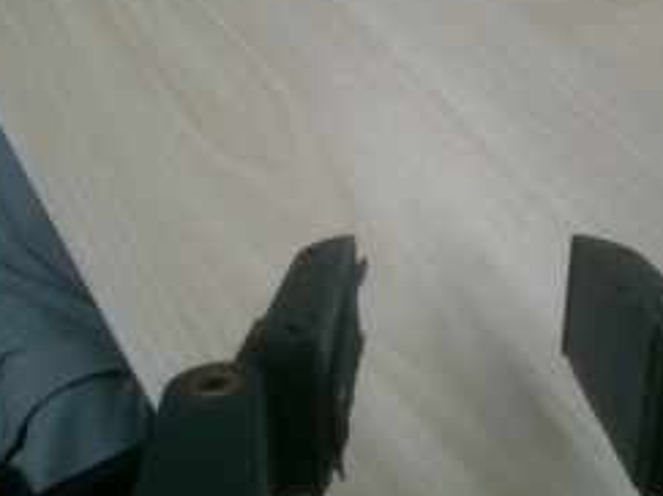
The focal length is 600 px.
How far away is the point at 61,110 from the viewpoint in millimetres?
204

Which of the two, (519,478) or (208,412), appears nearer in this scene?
(208,412)

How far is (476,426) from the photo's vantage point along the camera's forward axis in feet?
0.444

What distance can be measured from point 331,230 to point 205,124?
0.057m

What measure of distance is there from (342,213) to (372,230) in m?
0.010

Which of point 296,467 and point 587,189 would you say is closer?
point 296,467

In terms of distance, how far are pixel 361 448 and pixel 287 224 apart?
0.064 meters

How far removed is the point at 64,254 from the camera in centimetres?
25.3

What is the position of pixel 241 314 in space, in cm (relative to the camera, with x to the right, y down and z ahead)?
(-2.3, 1.8, 16.1)

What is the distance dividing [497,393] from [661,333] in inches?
2.92

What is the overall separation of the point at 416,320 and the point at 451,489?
1.60 inches

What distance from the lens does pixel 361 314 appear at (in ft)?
0.503

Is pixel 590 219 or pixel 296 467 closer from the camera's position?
pixel 296 467

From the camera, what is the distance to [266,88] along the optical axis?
0.621 ft

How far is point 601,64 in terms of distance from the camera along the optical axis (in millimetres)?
165

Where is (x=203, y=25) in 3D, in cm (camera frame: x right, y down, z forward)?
(-4.2, -7.5, 20.6)

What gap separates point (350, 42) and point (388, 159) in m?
0.046

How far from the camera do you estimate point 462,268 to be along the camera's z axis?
0.151m

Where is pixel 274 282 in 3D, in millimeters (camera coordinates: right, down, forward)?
(-15, 9, 163)

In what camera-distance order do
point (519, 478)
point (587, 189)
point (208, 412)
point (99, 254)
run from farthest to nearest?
1. point (99, 254)
2. point (587, 189)
3. point (519, 478)
4. point (208, 412)

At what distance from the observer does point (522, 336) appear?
141 millimetres

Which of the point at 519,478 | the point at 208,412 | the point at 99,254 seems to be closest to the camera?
the point at 208,412

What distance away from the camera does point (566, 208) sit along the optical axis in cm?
15.0
